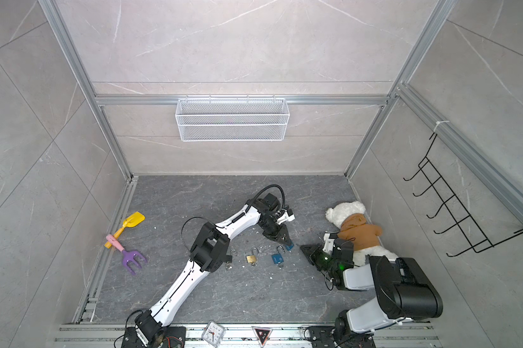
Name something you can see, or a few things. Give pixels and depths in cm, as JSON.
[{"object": "red triangle warning sign", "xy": [262, 334], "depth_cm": 75.3}, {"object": "black wire hook rack", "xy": [479, 241], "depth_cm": 59.2}, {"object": "small white clock", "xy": [212, 334], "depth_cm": 74.5}, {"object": "white wire mesh basket", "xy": [193, 123], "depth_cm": 95.5}, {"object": "yellow toy shovel", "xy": [137, 218], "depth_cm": 106.0}]
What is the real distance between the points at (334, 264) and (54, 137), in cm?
101.7
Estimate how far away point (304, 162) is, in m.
1.213
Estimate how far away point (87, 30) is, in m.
0.764
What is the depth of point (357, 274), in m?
0.630
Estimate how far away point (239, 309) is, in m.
0.809
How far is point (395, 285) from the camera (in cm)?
47.6
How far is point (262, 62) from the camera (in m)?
0.836
